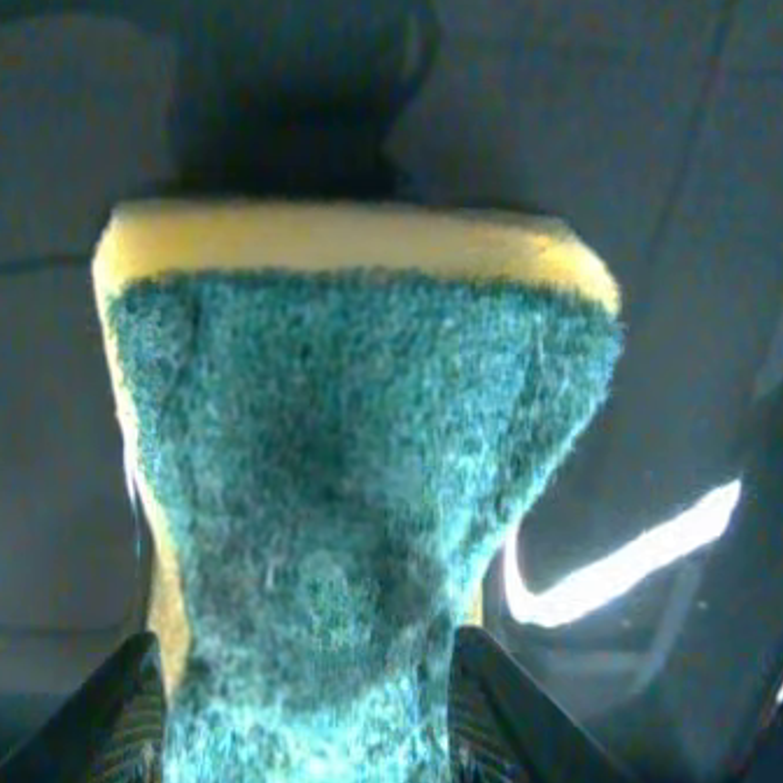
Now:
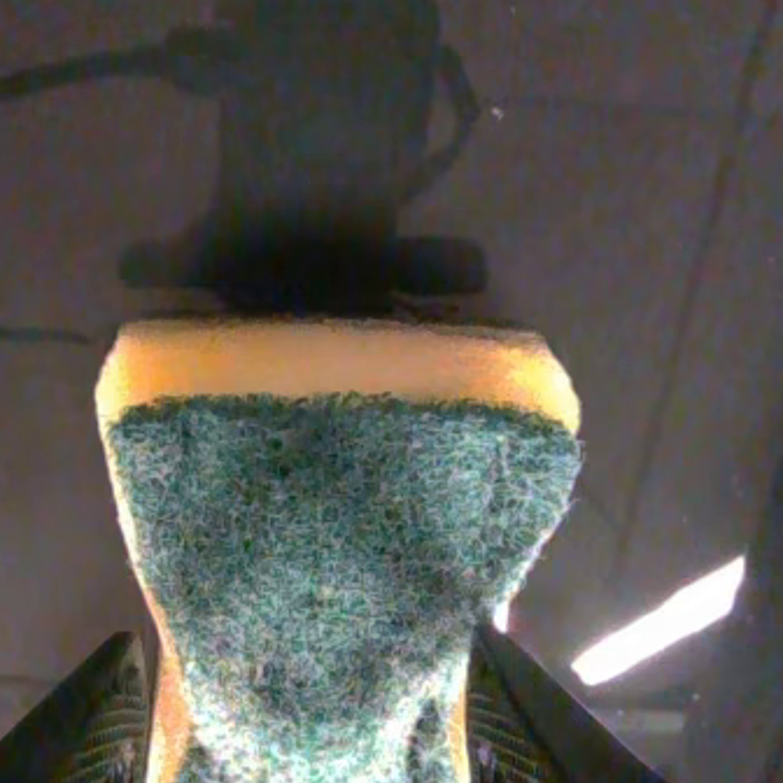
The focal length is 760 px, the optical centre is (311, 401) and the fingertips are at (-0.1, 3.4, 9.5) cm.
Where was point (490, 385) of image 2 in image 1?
[524, 263]
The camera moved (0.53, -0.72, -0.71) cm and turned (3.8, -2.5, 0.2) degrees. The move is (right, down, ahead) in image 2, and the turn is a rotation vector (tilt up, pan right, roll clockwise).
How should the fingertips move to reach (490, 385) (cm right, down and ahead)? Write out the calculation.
Match in image 1: (524, 263)
Lens distortion: small
Corrected for the turn = (524, 263) rotated by (-3.8, 2.5, -0.2) degrees = (558, 312)
Shift in y = 312 − 385 = -73 px
Pixels from centre = 312 − 401 = -89 px
Depth = (focal length × move down − pixels from centre × move ahead) ÷ shift = (760 × (-0.72) − (-89) × (-0.71)) ÷ (-73) = (-547.2 − 63.19) ÷ (-73) = -610.39 ÷ (-73) = 8.4 cm
Right of the camera = (x − centre x) × depth ÷ focal length = (490 − 311) × 8.4 ÷ 760 = 2.0 cm
Down from the camera = (y − centre y) × depth ÷ focal length = (385 − 401) × 8.4 ÷ 760 = -0.2 cm
Offset = (right, down, depth) − fingertips = (2.0, -0.2, 8.4) − (-0.1, 3.4, 9.5) = (2.1, -3.6, -1.1) cm
If I closed now, would that point be between the fingertips? no
